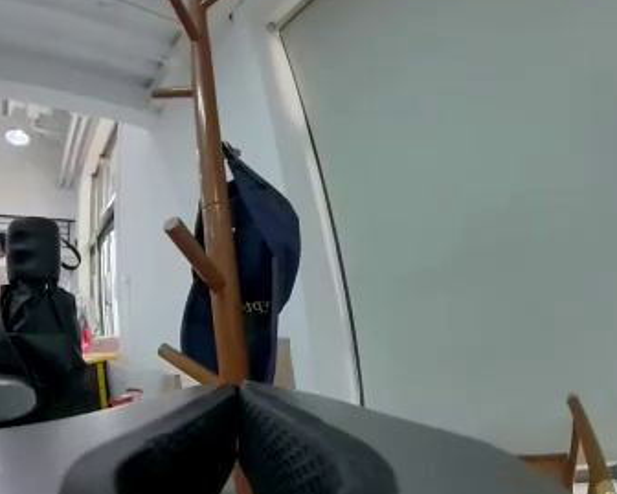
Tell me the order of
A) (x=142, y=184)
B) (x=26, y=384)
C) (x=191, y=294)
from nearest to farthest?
(x=26, y=384)
(x=191, y=294)
(x=142, y=184)

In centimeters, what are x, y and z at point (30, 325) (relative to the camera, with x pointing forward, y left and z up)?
(11.3, 16.7, -5.2)

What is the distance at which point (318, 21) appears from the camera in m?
1.242

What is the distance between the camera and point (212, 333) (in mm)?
307

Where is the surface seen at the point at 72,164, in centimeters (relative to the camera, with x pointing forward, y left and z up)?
(471.3, 528.3, 195.7)

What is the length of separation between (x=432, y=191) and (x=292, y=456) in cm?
100.5

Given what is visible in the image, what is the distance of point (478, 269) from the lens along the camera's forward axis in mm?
854

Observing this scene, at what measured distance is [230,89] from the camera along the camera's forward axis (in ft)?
4.287

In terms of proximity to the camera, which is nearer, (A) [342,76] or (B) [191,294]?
(B) [191,294]

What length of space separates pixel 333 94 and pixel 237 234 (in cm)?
111.5

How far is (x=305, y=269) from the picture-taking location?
3.210ft

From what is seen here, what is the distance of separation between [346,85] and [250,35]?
594 millimetres

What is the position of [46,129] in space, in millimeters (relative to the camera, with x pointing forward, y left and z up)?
(4022, 5512, 2653)

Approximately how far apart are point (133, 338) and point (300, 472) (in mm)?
2699

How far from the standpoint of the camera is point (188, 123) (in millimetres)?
1631

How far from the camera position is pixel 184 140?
165.2cm

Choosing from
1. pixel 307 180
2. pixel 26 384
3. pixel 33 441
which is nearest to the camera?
pixel 33 441

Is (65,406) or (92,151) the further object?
(92,151)

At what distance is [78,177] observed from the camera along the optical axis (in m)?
5.045

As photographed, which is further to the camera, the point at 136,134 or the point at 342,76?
the point at 136,134

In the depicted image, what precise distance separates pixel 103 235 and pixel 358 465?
5.476 m

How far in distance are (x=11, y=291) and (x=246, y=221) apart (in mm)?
252

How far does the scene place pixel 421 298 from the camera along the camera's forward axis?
3.138 feet
